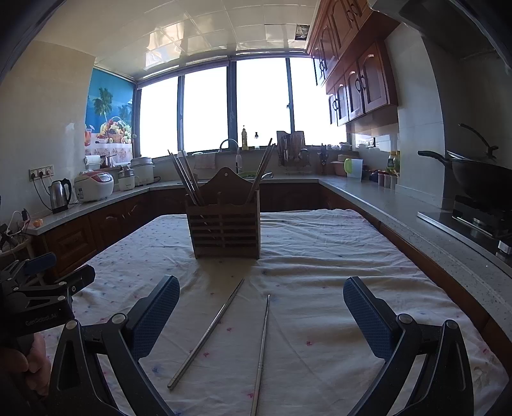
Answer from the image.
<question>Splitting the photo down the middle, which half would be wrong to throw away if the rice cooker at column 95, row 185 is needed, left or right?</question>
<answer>left</answer>
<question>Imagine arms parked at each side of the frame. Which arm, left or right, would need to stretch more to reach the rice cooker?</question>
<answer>right</answer>
